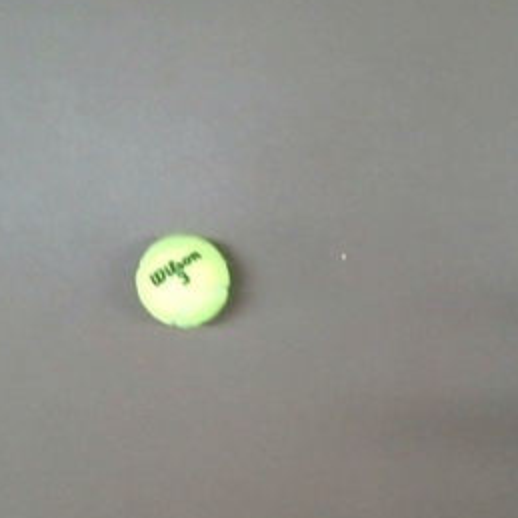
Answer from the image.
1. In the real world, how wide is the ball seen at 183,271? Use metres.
0.067 m
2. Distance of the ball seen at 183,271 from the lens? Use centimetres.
56.0 cm
